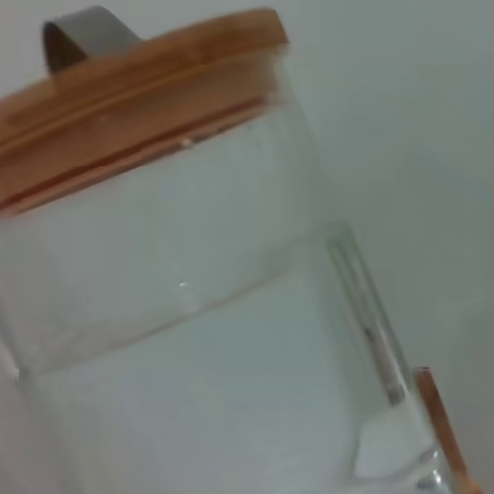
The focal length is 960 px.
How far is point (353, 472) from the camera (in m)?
0.373
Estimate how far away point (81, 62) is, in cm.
36.7
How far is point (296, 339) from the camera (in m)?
0.366
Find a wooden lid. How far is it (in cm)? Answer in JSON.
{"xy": [98, 87], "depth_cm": 33.7}
